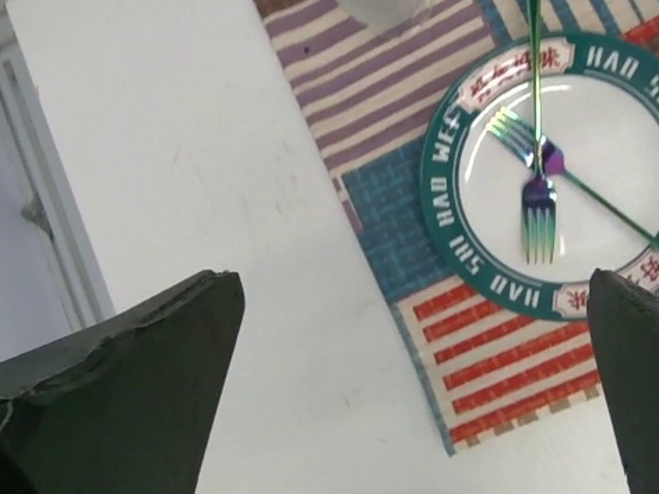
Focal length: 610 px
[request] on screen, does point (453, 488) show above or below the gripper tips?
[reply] In the picture, point (453, 488) is below the gripper tips.
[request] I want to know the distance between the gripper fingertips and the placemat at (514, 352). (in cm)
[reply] The gap is 30.5 centimeters.
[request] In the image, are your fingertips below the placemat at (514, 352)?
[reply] No.
